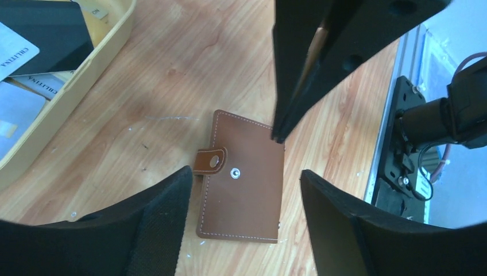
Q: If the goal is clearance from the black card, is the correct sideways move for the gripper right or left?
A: right
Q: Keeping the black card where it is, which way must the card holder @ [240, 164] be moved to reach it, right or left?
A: left
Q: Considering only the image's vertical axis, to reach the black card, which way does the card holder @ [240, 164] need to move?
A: up
